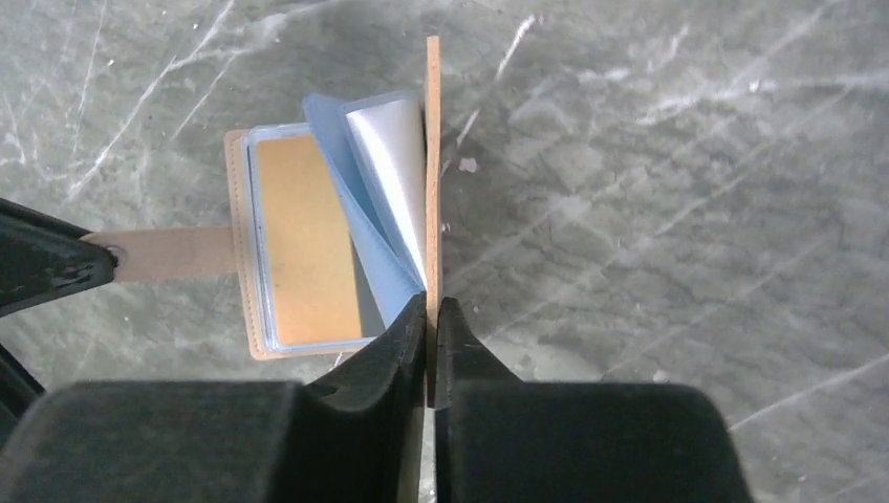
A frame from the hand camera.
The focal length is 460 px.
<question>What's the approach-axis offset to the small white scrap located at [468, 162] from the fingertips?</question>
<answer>About 68 mm</answer>
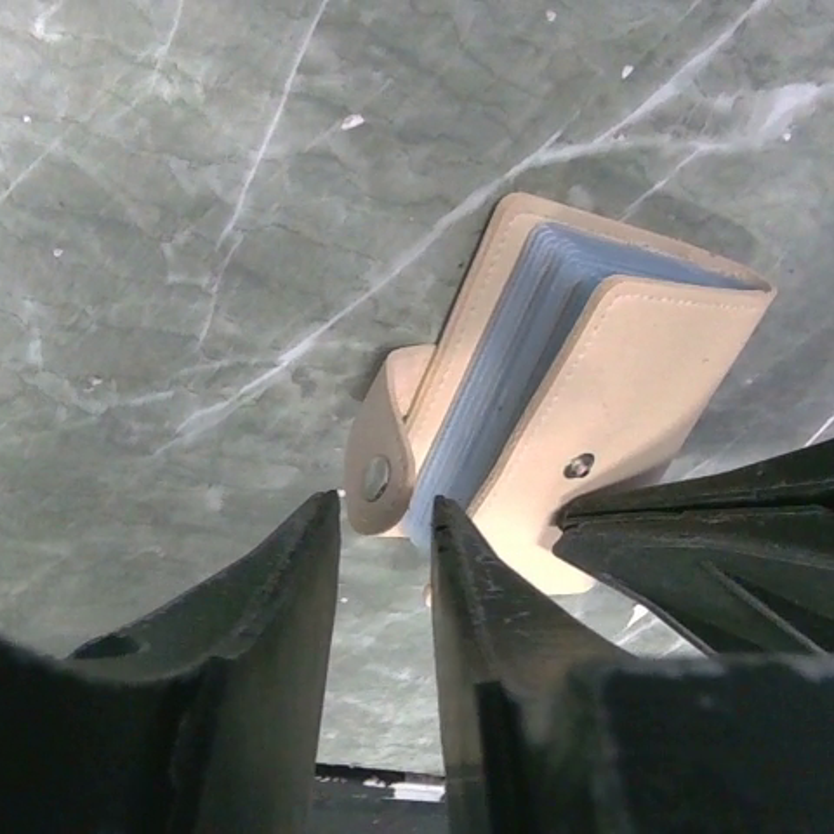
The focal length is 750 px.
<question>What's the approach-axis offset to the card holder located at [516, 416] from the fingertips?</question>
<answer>About 33 mm</answer>
